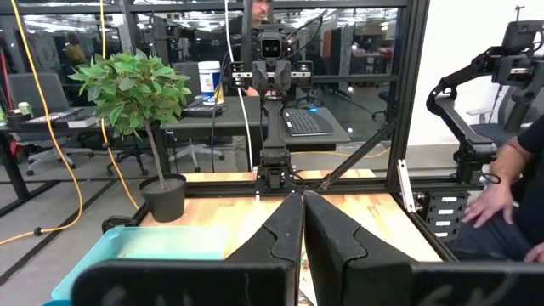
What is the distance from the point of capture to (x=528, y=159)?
788mm

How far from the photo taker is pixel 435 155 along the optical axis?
10.561 feet

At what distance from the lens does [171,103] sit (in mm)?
648

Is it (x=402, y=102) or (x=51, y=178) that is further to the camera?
(x=51, y=178)

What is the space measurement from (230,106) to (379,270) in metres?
1.331

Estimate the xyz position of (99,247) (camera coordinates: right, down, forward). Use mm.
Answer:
(-358, 188, 555)

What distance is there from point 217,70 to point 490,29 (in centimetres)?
328.7

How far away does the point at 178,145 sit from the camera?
1.210 metres

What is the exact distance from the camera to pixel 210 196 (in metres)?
0.859

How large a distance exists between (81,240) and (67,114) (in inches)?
39.65

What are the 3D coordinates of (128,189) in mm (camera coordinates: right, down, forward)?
(-1440, 330, 2700)

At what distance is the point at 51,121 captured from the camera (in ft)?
6.437

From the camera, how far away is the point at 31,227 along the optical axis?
7.153ft

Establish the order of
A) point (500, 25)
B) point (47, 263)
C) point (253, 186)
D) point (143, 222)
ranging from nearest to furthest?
1. point (143, 222)
2. point (253, 186)
3. point (47, 263)
4. point (500, 25)

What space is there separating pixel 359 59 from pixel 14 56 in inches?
164.25

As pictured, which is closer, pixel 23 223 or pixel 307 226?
pixel 307 226

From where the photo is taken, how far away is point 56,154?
11.219 feet

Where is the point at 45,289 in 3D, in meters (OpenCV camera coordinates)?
(-1.358, 0.793, 1.614)

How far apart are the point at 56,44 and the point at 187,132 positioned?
11.104 feet

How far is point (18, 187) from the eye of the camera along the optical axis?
2.559 metres

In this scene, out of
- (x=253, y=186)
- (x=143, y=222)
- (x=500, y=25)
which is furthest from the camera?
(x=500, y=25)

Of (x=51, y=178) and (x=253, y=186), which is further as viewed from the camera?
(x=51, y=178)

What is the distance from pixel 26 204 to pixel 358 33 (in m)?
3.957
